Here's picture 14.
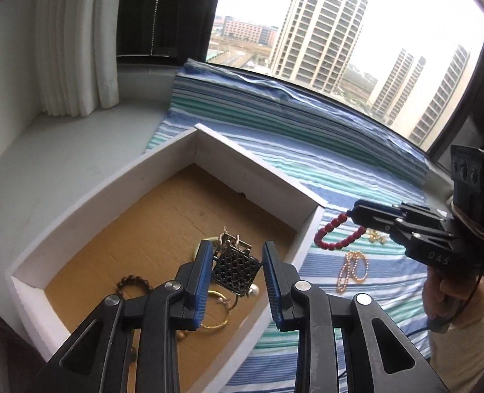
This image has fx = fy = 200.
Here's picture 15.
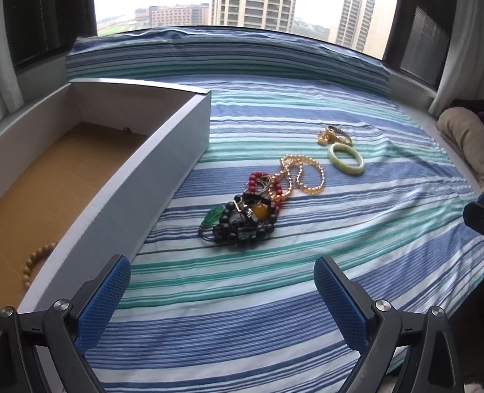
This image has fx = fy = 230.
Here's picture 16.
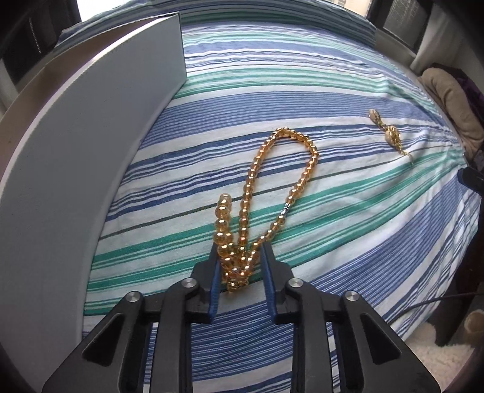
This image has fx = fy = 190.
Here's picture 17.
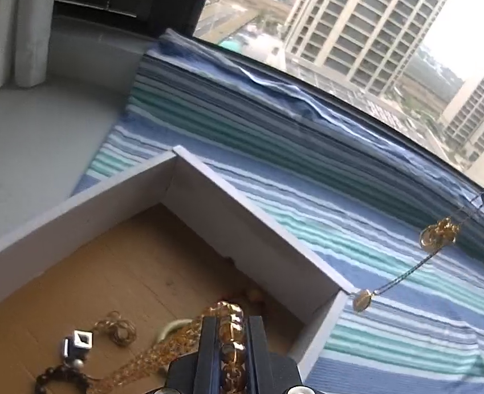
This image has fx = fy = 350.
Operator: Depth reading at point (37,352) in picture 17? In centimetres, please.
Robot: 30.9 centimeters
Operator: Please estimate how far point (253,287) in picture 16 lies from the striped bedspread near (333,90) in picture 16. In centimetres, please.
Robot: 27.7 centimeters
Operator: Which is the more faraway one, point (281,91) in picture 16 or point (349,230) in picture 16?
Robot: Point (281,91) in picture 16
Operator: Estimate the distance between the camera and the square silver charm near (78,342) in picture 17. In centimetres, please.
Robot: 32.9 centimeters
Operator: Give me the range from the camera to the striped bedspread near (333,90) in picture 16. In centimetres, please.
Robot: 22.0 centimeters
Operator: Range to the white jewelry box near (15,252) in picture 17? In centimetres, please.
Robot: 30.3 centimeters
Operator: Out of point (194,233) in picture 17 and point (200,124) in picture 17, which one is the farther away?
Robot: Point (200,124) in picture 17
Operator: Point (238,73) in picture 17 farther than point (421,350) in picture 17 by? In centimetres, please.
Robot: 18.6 centimeters
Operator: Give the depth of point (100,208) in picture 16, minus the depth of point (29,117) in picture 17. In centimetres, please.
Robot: -45.7 centimeters
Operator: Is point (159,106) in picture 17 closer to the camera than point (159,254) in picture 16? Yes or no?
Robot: No
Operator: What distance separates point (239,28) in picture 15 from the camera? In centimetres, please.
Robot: 62.6 centimeters
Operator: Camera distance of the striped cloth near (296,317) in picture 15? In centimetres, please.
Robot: 21.0 centimeters
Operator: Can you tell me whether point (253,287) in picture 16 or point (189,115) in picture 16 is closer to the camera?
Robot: Point (253,287) in picture 16
